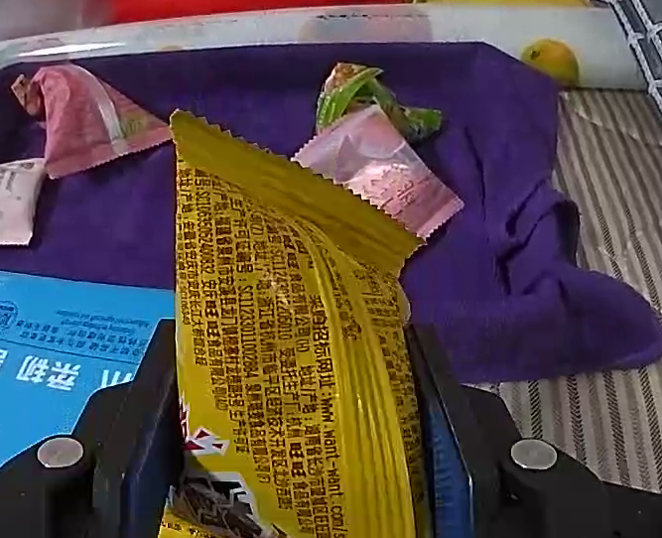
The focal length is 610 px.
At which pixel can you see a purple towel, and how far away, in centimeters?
(128, 221), 30.1 centimeters

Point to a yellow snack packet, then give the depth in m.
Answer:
(306, 351), 0.093 m

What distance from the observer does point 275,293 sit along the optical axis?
95 millimetres

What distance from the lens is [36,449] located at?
0.07 meters

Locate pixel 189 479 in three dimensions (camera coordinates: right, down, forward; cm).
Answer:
(-2.1, 3.3, 8.9)

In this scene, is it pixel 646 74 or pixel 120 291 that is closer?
pixel 120 291

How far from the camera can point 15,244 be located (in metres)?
0.29

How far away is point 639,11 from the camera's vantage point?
0.990ft

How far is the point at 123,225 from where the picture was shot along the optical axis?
11.75 inches

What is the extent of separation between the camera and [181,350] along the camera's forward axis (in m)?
0.09

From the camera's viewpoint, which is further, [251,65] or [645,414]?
[251,65]

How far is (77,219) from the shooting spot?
0.994ft

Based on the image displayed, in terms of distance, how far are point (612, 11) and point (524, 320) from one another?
10.63 inches

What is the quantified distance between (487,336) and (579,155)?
167 millimetres

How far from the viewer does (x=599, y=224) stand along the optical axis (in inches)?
11.27

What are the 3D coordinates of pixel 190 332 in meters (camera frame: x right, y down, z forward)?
(-0.021, 0.010, 0.091)

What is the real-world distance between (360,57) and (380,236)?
26.8cm

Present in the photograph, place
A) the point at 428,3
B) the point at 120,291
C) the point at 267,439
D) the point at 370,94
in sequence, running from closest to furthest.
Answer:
the point at 267,439, the point at 120,291, the point at 370,94, the point at 428,3

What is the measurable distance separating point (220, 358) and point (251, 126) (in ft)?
0.91
